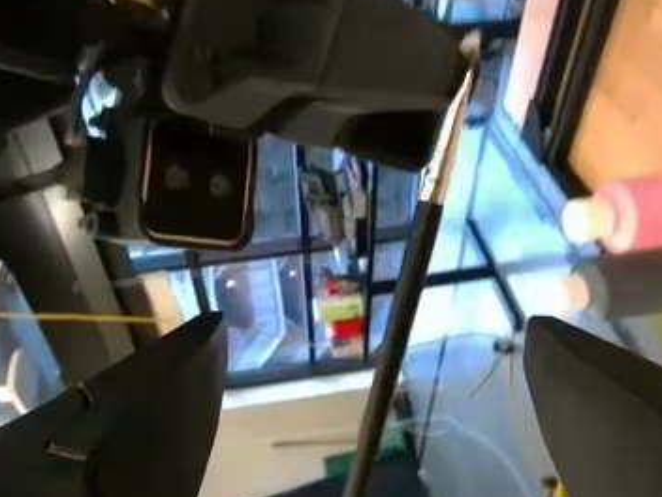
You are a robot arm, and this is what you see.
fingertip-to-white cap at pixel (589, 217) distance	0.33 metres
